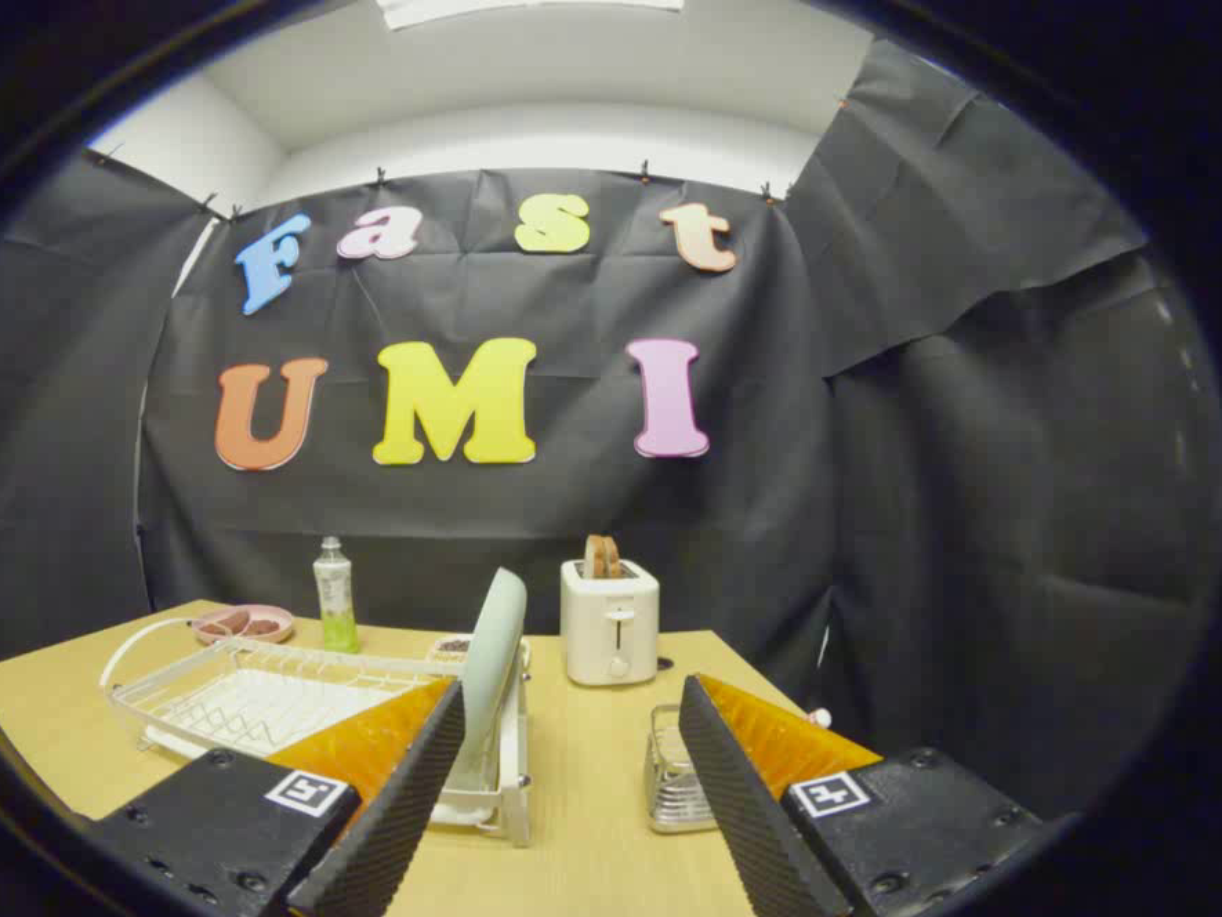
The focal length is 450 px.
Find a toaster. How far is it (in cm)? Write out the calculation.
Position in the image: (609, 622)
Endpoints: (562, 622), (657, 622)
Size in the image = 657 - 562 = 95 px
True size ≈ 12.3 cm
Distance from the camera = focal length * true size / size in the image = 450 * 12.3 / 95 = 58.3 cm
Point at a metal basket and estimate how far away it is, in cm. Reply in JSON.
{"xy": [671, 786], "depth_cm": 24.6}
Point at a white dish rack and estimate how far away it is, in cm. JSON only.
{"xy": [278, 698], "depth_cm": 37.9}
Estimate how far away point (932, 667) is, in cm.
54.2
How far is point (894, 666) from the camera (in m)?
0.651
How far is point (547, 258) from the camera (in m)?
0.950
